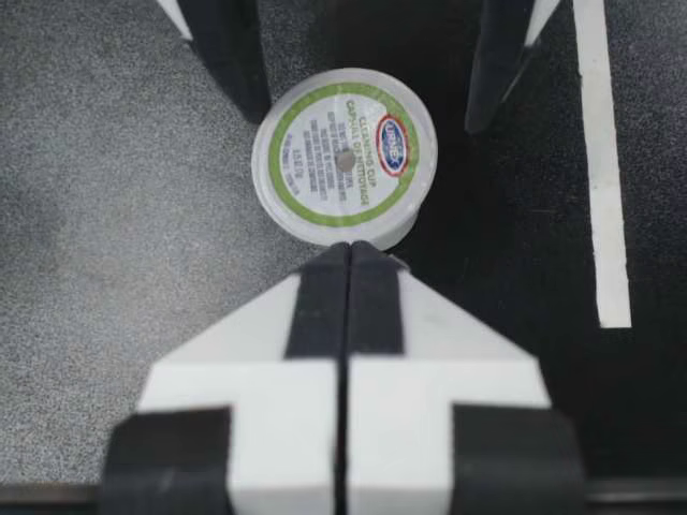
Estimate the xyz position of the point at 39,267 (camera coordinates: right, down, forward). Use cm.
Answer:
(-10.2, 0.0, 23.1)

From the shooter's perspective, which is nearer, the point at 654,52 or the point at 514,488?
the point at 514,488

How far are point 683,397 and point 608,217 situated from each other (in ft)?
0.180

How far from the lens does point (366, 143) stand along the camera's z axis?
0.157m

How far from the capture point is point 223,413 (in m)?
0.068

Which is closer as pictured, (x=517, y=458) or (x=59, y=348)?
(x=517, y=458)

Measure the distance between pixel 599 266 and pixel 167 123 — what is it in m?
0.147

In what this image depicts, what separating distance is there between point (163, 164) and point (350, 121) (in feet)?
0.312

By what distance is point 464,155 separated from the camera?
214mm

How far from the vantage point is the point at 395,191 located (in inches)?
6.05

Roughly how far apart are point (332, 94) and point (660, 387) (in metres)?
0.121

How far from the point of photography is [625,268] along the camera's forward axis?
198 millimetres

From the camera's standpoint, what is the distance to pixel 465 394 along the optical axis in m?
0.070

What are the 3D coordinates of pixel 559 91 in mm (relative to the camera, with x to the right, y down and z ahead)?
(68, -55, 213)

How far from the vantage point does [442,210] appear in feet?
0.693

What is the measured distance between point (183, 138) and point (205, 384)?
0.174 metres

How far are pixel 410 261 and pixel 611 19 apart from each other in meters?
0.100

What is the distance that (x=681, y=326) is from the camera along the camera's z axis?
193 millimetres

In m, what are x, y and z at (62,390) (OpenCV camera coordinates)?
(-0.089, 0.039, 0.219)

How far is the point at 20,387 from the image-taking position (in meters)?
0.222
